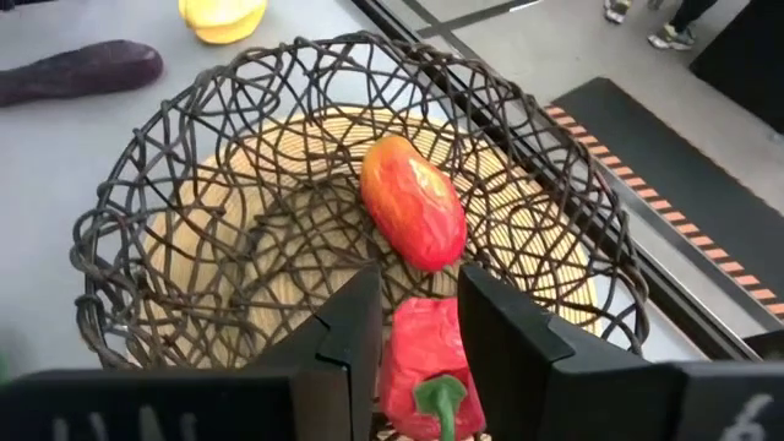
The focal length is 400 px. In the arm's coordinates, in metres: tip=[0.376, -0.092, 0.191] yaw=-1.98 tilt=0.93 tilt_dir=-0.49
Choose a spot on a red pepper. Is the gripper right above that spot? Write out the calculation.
Red pepper: pixel (422, 349)
Going straight down, the gripper lands at: (371, 394)
Offset right in the picture ~ 0.020 m
Offset up in the picture ~ 0.012 m
Picture right, in the arm's axes = (cos(yaw), sin(yaw)) = (cos(-1.98), sin(-1.98)) = (-0.398, -0.917)
Picture up, in the arm's axes = (-sin(yaw), cos(yaw)) = (0.917, -0.398)
Move = offset right * picture right + offset up * picture up = 0.020 * (-0.398, -0.917) + 0.012 * (0.917, -0.398) = (0.003, -0.023) m
New position = tip + move = (0.376, -0.092) + (0.003, -0.023) = (0.379, -0.115) m
Distance to move = sqrt(0.003**2 + (-0.023)**2) = 0.023 m
Lined up (within 0.02 m)? 0.023 >= 0.02, so no
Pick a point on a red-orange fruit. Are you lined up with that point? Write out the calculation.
Red-orange fruit: pixel (412, 201)
Going straight down, the gripper lands at: (371, 394)
Offset right in the picture ~ 0.020 m
Offset up in the picture ~ 0.119 m
Picture right, in the arm's axes = (cos(yaw), sin(yaw)) = (cos(-1.98), sin(-1.98)) = (-0.398, -0.917)
Picture up, in the arm's axes = (-sin(yaw), cos(yaw)) = (0.917, -0.398)
Move = offset right * picture right + offset up * picture up = 0.020 * (-0.398, -0.917) + 0.119 * (0.917, -0.398) = (0.101, -0.066) m
New position = tip + move = (0.376, -0.092) + (0.101, -0.066) = (0.477, -0.158) m
Distance to move = sqrt(0.101**2 + (-0.066)**2) = 0.121 m
Lined up (within 0.02 m)? 0.121 >= 0.02, so no
